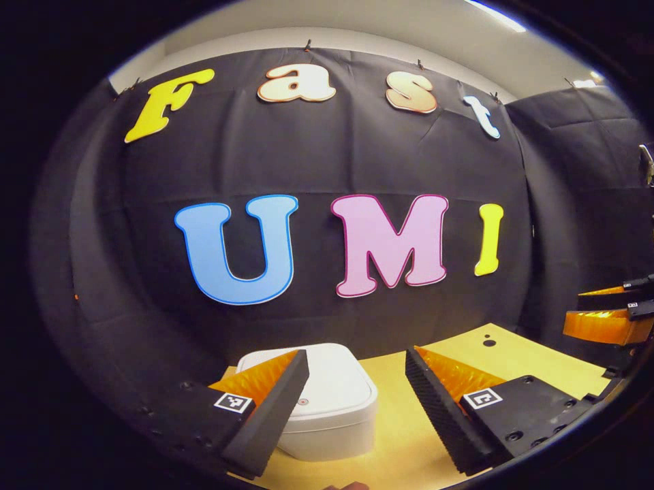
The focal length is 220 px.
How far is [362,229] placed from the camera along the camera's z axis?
570mm

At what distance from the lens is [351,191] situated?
1.826 ft

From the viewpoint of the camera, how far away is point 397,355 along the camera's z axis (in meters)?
0.669

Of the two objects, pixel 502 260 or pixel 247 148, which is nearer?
pixel 247 148

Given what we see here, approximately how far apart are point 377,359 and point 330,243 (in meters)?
0.504

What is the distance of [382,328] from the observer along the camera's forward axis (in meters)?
0.635

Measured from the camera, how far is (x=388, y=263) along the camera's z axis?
59.4cm

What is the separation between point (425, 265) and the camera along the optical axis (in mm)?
610

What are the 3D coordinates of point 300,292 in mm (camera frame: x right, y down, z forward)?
(-75, 144, 575)

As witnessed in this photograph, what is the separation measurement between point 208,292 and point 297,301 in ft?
0.838

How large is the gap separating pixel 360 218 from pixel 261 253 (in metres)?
0.275

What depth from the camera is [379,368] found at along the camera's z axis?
611 millimetres

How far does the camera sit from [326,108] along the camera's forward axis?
525 mm

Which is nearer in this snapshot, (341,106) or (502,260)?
(341,106)

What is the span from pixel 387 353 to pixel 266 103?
1007mm

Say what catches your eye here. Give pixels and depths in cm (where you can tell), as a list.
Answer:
- white desktop bin (334, 408): 21.3 cm
- wooden table (531, 371)

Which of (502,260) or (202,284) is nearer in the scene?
(202,284)

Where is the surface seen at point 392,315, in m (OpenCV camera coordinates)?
(0.200, 0.252, 0.630)
